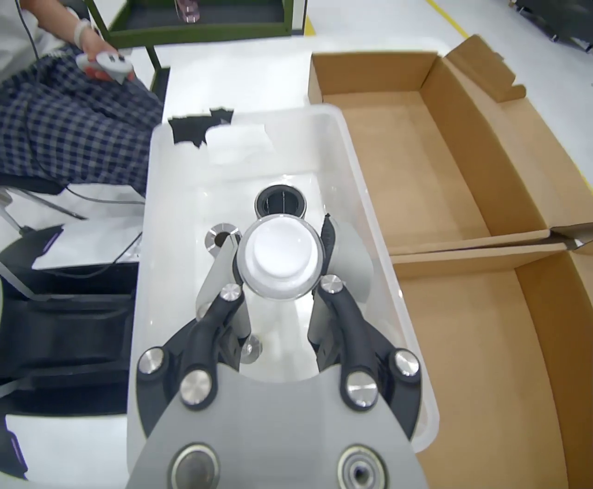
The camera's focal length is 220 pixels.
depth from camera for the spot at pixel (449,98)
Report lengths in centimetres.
I'd say 32.2 cm.

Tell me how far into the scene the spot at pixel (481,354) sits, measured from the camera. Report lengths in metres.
Around 0.226 m.

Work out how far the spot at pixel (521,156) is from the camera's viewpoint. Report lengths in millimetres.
Around 276 mm.

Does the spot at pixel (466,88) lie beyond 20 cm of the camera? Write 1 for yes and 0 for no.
1

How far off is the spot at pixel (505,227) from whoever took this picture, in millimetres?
About 257 mm from the camera.

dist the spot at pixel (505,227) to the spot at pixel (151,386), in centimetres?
Around 37.1 cm, point to point.

